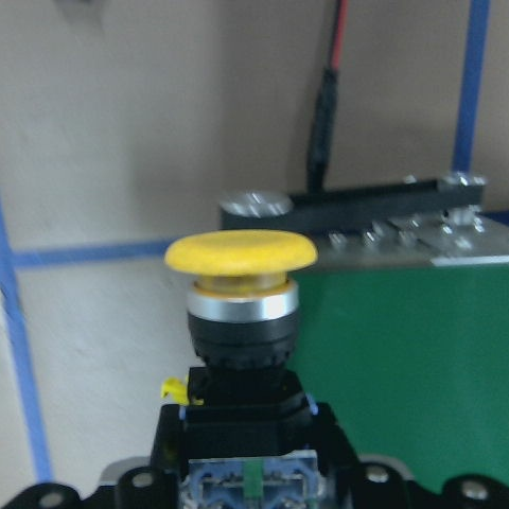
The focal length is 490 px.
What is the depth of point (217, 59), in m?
0.230
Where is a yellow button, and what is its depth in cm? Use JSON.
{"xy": [231, 251], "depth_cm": 13.4}
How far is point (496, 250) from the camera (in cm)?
20.4
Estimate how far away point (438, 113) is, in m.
0.248
